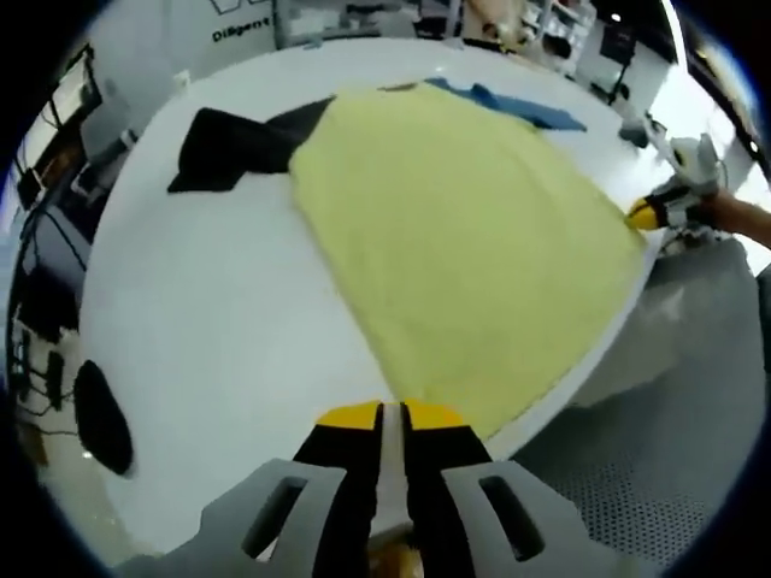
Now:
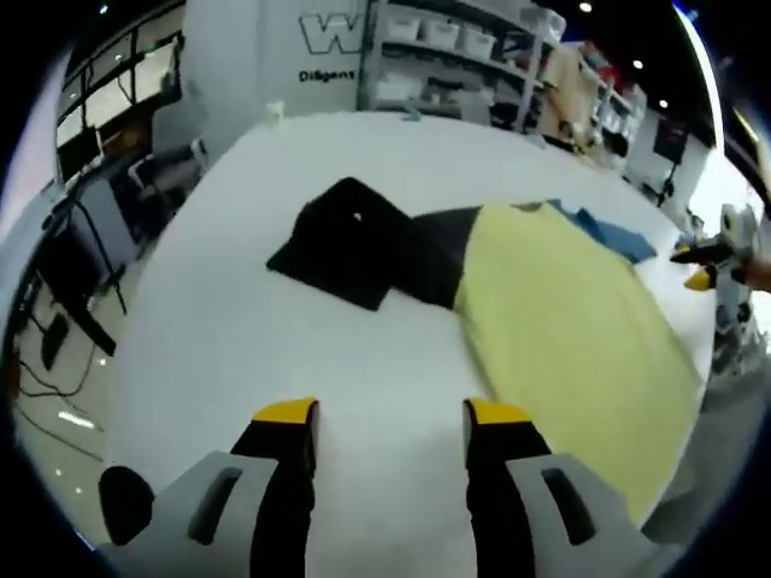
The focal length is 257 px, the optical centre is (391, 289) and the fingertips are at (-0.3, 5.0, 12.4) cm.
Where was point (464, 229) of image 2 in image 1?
[315, 117]
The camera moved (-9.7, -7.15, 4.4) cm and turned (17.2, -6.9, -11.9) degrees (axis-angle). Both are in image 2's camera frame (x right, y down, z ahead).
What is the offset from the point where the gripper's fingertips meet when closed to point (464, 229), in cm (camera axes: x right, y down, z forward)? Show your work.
Match in image 1: (315, 117)
Lens distortion: too large to triangulate
Depth by eye ≈ 25.9 cm
Right of the camera ≈ 7.7 cm
Down from the camera ≈ -6.4 cm
From the fingertips = (right, down, depth) - fingertips = (7.7, -6.4, 25.9) - (-0.3, 5.0, 12.4) = (8.0, -11.4, 13.5) cm
Would closing now pinch that exact spot? no
